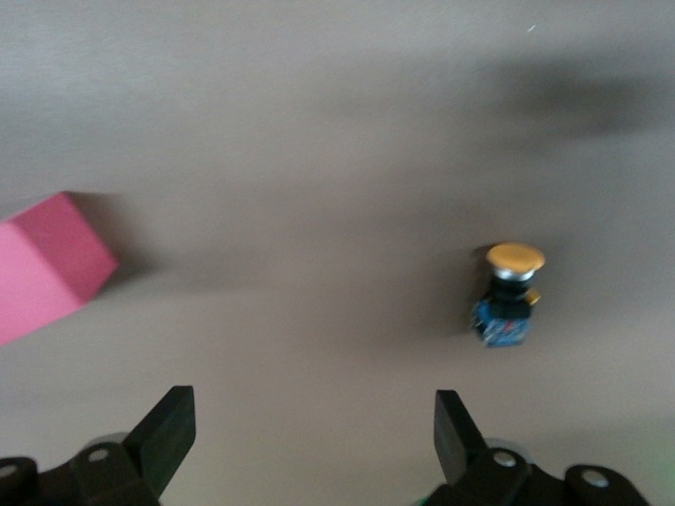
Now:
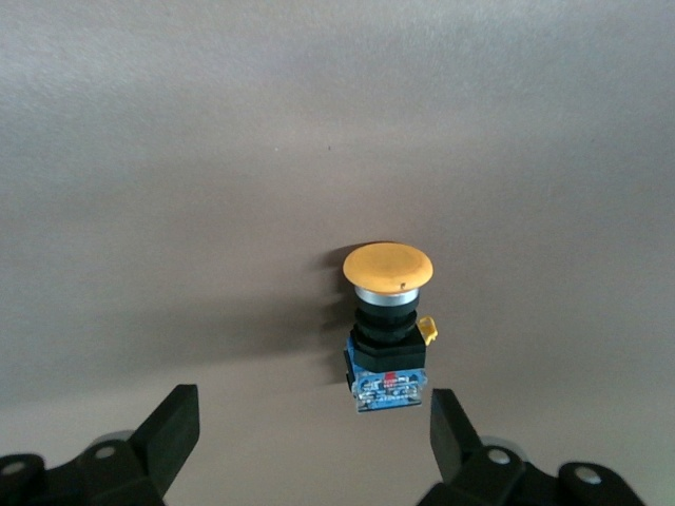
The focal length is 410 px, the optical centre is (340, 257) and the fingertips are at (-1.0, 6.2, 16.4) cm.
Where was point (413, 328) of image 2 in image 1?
[525, 295]
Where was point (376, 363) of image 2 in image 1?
[502, 315]
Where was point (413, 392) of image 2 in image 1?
[519, 336]
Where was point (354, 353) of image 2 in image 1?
[488, 309]
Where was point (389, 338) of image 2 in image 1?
[512, 300]
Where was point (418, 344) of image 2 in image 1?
[527, 305]
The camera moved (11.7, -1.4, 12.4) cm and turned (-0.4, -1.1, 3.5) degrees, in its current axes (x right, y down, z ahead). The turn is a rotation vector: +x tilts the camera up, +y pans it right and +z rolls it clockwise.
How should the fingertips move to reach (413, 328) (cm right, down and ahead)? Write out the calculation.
In image 1: (525, 295)
Lens distortion: small
Without the rotation = (525, 295) rotated by (0.4, 1.1, -3.5) degrees = (536, 281)
Shift in x = 536 - 413 = 123 px
Pixels from centre = 536 - 340 = 196 px
Depth = (focal length * move right - pixels from centre * move ahead) / shift = (410 * 11.7 - 196 * 12.4) / 123 = (4797 - 2430.4) / 123 = 2366.6 / 123 = 19.2 cm
Right of the camera = (x - centre x) * depth / focal length = (413 - 340) * 19.2 / 410 = 3.4 cm
Down from the camera = (y - centre y) * depth / focal length = (328 - 257) * 19.2 / 410 = 3.3 cm
From the fingertips = (right, down, depth) - fingertips = (3.4, 3.3, 19.2) - (-1.0, 6.2, 16.4) = (4.4, -2.9, 2.8) cm
Between the fingers? no
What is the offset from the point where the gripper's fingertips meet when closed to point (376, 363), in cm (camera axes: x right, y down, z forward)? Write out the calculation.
In image 1: (502, 315)
Lens distortion: small
Without the rotation = (502, 315) rotated by (0.4, 1.1, -3.5) degrees = (514, 302)
Shift in x = 514 - 376 = 138 px
Pixels from centre = 514 - 340 = 174 px
Depth = (focal length * move right - pixels from centre * move ahead) / shift = (410 * 11.7 - 174 * 12.4) / 138 = (4797 - 2157.6) / 138 = 2639.4 / 138 = 19.1 cm
Right of the camera = (x - centre x) * depth / focal length = (376 - 340) * 19.1 / 410 = 1.7 cm
Down from the camera = (y - centre y) * depth / focal length = (363 - 257) * 19.1 / 410 = 4.9 cm
From the fingertips = (right, down, depth) - fingertips = (1.7, 4.9, 19.1) - (-1.0, 6.2, 16.4) = (2.7, -1.3, 2.7) cm
Between the fingers? no
